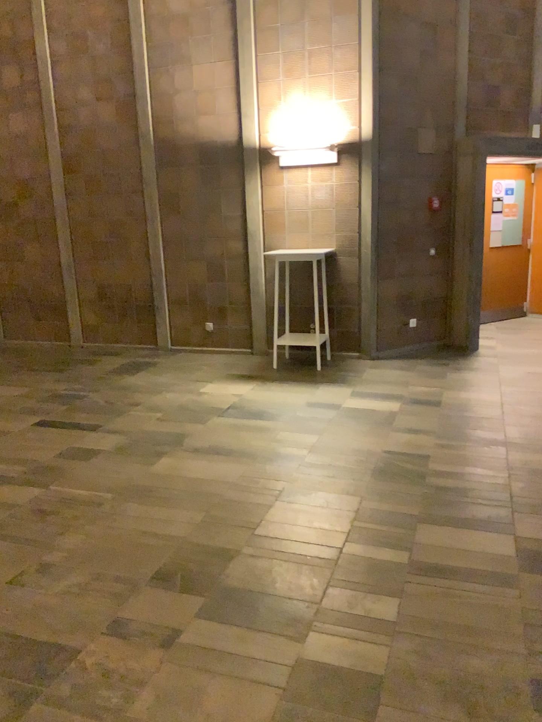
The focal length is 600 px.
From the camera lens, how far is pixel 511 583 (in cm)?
247

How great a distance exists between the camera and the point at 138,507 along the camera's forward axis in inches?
127

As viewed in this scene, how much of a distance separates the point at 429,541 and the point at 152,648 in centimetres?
135

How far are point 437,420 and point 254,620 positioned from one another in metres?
2.56

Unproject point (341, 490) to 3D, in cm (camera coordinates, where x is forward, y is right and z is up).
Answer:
(337, 40, -78)

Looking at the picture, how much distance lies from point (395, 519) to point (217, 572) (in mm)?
966

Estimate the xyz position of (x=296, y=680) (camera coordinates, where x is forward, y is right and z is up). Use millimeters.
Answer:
(2008, 89, -1095)

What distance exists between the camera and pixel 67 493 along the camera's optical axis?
11.3 ft

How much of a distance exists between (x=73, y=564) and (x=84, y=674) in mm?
722

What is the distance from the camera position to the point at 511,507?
10.2 ft

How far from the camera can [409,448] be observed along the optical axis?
155 inches

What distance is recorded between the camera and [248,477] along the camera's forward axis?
11.8ft

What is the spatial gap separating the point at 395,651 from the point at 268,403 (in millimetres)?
2957

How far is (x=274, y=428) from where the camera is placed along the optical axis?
4.38 m

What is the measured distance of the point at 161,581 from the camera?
101 inches

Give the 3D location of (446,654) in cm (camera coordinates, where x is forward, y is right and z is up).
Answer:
(210, 62, -106)

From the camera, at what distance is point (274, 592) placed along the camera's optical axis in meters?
2.48
